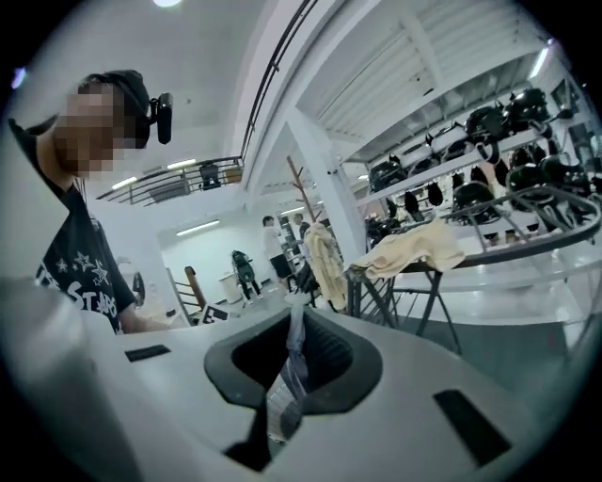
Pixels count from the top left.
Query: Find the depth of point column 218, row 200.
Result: ~10.6 feet.
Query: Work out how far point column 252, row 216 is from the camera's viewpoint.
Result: ~14.8 feet.
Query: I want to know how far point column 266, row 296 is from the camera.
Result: ~10.5 feet.
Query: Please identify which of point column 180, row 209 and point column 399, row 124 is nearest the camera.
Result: Point column 399, row 124.
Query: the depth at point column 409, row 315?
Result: ~3.4 feet.
